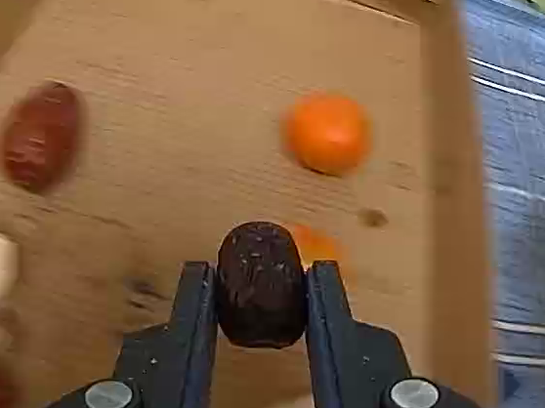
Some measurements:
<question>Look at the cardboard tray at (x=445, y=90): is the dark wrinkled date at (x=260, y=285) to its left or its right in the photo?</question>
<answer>Left</answer>
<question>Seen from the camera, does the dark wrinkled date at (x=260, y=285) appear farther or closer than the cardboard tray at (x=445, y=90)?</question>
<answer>Closer</answer>
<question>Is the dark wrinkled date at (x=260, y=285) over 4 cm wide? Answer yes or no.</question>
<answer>No</answer>
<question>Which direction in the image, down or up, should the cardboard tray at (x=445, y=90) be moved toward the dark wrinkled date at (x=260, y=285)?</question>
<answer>Down</answer>
